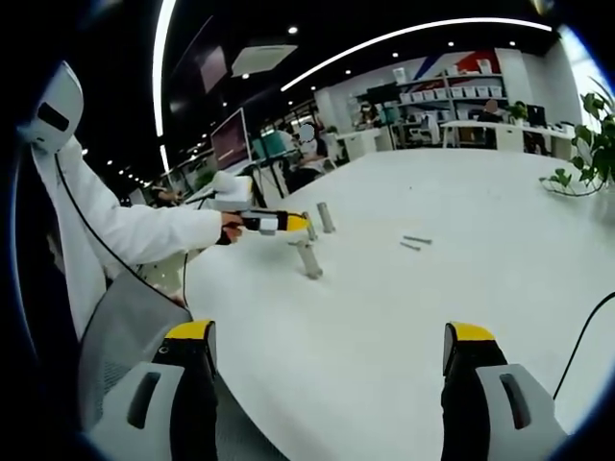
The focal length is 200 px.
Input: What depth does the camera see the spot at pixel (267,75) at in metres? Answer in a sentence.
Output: The spot at pixel (267,75) sits about 3.52 metres away.
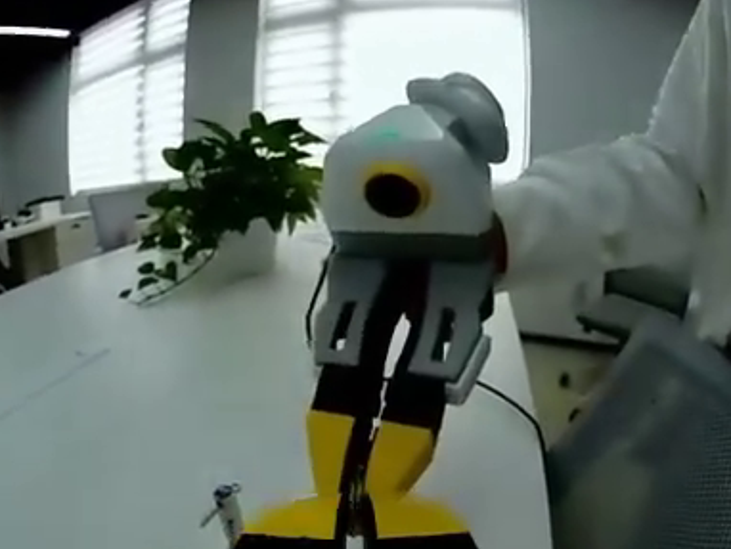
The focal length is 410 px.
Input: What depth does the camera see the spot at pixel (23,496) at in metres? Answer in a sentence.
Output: The spot at pixel (23,496) sits about 0.21 metres away.
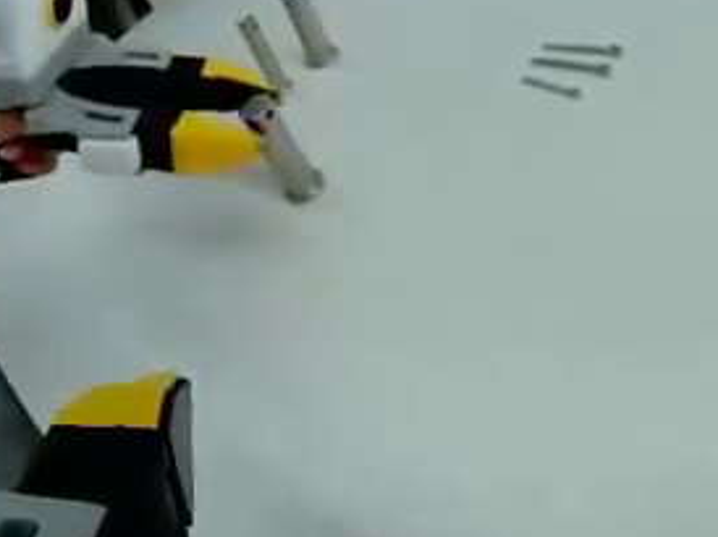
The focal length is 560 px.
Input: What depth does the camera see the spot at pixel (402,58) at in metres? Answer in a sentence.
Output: The spot at pixel (402,58) sits about 0.36 metres away.
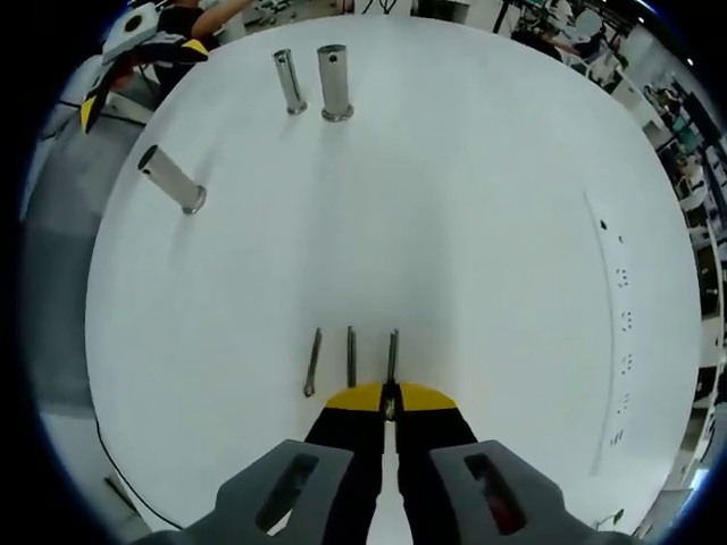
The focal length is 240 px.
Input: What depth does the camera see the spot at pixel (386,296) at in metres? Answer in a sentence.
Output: The spot at pixel (386,296) sits about 0.13 metres away.
